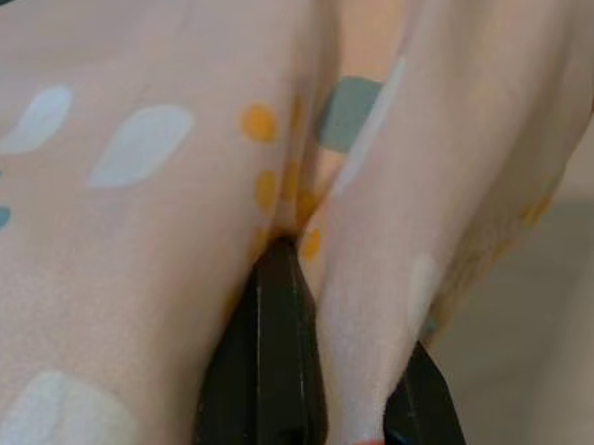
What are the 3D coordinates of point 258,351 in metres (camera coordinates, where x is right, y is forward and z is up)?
(-0.005, 0.070, -0.016)

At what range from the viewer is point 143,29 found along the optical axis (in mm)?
128

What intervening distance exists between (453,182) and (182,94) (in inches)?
1.98

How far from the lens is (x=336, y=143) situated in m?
0.10

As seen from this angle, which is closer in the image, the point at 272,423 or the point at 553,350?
the point at 272,423

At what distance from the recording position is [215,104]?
3.71 inches

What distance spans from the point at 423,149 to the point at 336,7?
4.6 centimetres

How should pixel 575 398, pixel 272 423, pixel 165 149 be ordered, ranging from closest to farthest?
pixel 272 423
pixel 165 149
pixel 575 398

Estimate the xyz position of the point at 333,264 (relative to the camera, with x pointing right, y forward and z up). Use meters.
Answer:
(0.005, 0.081, -0.006)

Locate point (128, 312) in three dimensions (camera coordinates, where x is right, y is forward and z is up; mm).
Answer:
(-21, 69, -11)

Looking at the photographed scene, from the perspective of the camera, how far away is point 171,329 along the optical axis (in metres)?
0.07

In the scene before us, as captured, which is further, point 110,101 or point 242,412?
point 110,101

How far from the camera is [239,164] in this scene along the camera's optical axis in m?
0.09

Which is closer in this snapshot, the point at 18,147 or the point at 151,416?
the point at 151,416

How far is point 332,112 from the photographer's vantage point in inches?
4.05

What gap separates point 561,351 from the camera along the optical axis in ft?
0.87

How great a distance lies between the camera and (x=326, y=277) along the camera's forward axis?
81mm

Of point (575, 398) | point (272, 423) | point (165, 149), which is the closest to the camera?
point (272, 423)

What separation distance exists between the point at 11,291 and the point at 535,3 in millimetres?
112

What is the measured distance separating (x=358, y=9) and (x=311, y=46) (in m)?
0.02

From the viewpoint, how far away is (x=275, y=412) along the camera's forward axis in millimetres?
65

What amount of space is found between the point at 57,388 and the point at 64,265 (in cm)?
1.7
